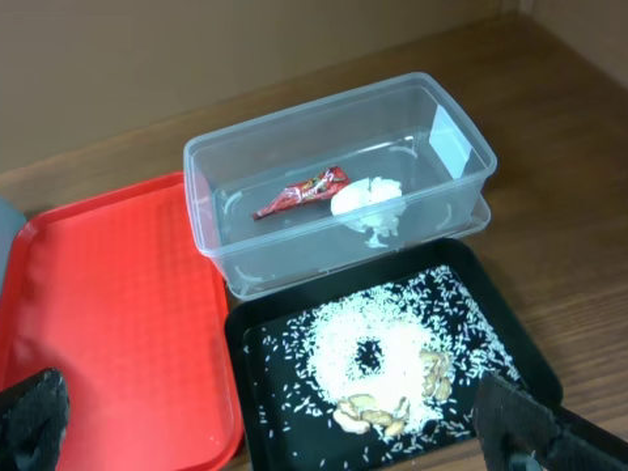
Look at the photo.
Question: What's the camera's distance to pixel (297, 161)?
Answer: ~58.3 centimetres.

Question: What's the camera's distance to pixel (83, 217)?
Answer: ~60.2 centimetres.

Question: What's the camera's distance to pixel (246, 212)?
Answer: ~56.4 centimetres.

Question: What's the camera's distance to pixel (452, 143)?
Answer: ~51.1 centimetres.

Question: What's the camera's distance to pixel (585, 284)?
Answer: ~46.0 centimetres.

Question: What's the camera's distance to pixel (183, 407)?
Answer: ~42.7 centimetres.

